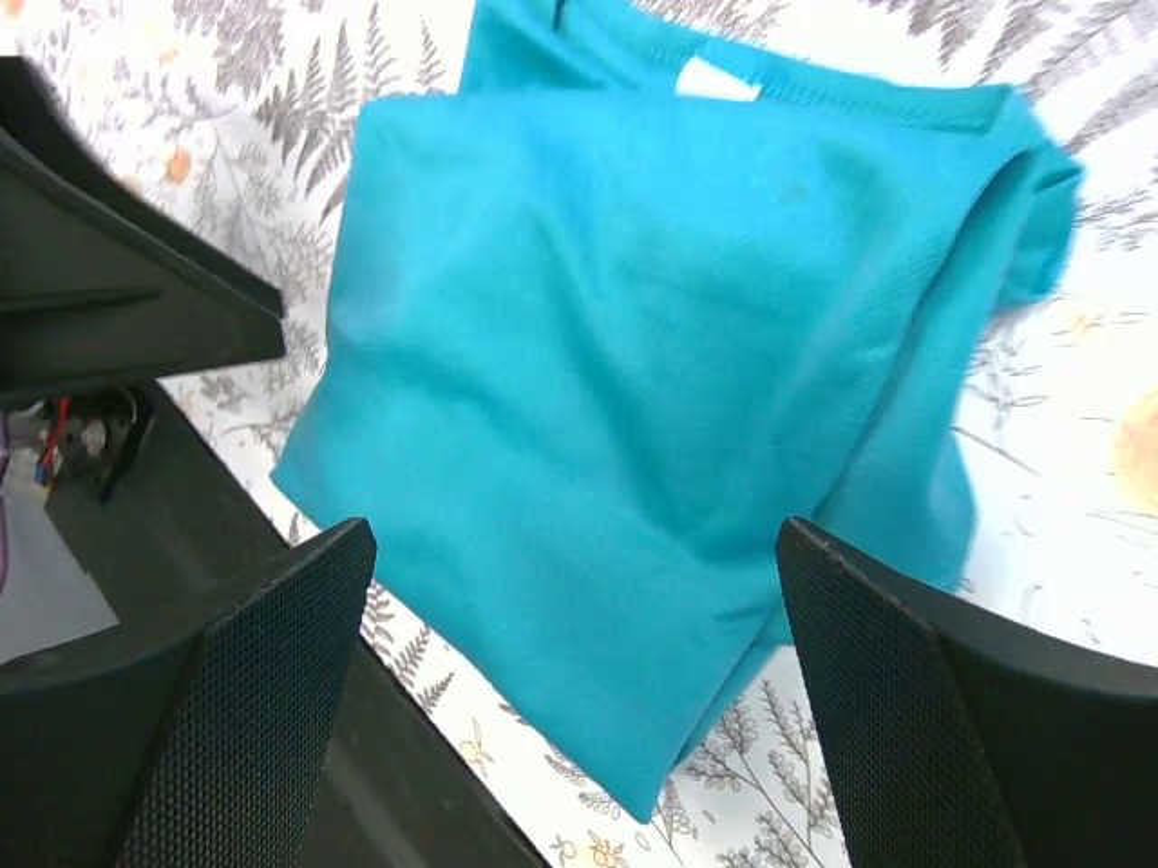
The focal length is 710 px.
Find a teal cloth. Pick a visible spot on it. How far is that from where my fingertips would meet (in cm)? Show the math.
Where the fingertips would meet: at (573, 533), depth: about 14.9 cm
Teal cloth: at (645, 324), depth: about 20.9 cm
Forward = object depth - fingertip depth = 20.9 - 14.9 = 6.0 cm
Right of the fingertips: about 2.1 cm
Down from the fingertips: about -5.4 cm
Straight-line distance = sqrt(forward^2 + right^2 + down^2) = sqrt(6.0^2 + 2.1^2 + (-5.4)^2) = 8.3 cm
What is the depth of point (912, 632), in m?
0.09
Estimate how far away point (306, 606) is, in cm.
11.3
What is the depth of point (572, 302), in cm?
21.8
